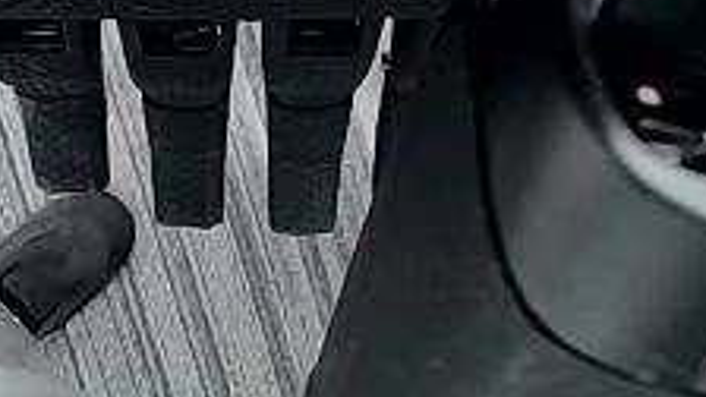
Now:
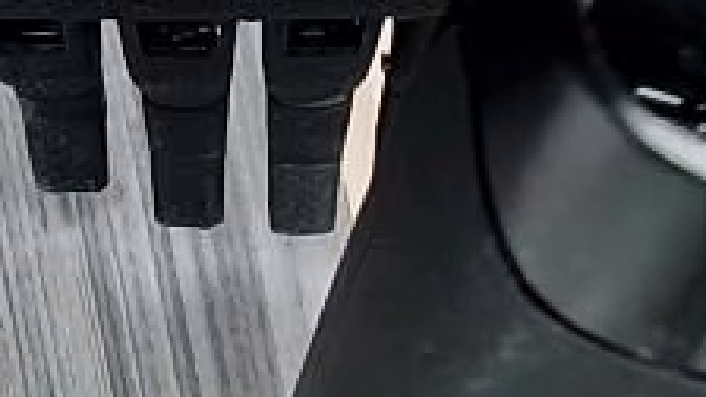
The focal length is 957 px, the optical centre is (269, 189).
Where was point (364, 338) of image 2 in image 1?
on the gripper
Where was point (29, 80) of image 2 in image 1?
on the gripper
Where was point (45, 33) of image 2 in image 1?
on the gripper
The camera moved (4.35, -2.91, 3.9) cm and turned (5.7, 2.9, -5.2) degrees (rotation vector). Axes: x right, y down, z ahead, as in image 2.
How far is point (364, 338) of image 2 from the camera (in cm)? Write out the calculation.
Same point in image 1: it moves with the camera, so can't triangulate
Estimated depth ≈ 6.5 cm
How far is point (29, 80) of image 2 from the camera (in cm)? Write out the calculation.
Same point in image 1: it moves with the camera, so can't triangulate
Estimated depth ≈ 14.5 cm
